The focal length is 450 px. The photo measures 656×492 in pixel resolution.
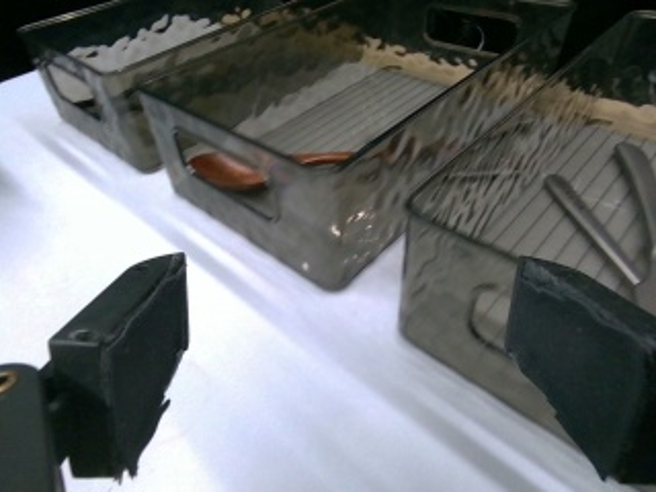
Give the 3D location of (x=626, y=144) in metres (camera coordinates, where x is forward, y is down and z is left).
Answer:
(0.306, -0.068, -0.198)

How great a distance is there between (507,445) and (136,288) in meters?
0.15

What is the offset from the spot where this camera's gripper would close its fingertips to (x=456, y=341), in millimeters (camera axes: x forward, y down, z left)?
(69, 32, -49)

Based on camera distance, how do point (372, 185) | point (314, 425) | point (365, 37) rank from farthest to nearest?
point (365, 37) → point (372, 185) → point (314, 425)

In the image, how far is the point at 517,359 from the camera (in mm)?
98

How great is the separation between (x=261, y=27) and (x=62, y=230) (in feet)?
0.68

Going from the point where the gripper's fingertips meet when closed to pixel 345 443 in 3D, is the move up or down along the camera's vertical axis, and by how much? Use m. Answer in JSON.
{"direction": "down", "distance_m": 0.071}

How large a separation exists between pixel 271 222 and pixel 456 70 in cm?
24.6

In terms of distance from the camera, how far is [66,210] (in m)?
0.29

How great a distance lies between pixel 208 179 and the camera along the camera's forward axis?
25.5 cm

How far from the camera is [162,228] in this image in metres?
0.28

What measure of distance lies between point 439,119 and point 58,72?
0.29 metres

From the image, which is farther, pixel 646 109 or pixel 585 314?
pixel 646 109

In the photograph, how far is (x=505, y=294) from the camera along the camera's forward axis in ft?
0.49

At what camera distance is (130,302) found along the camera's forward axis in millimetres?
71

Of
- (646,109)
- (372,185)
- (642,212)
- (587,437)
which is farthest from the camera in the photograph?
(646,109)

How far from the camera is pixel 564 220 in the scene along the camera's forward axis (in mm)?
260

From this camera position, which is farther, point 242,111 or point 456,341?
point 242,111

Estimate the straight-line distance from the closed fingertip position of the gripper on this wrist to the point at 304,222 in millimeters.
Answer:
97

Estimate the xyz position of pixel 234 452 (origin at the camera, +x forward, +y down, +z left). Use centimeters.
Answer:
(17.5, 8.2, 3.7)

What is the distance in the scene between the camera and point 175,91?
0.28 m

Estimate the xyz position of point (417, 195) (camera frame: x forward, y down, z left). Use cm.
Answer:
(16.7, -1.9, -3.3)

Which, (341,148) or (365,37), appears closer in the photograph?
(341,148)

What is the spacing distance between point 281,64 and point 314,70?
38mm

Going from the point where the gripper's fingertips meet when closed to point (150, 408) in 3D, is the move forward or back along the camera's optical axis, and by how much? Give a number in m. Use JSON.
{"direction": "back", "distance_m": 0.038}

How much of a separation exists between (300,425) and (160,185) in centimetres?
20.1

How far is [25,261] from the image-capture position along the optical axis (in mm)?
261
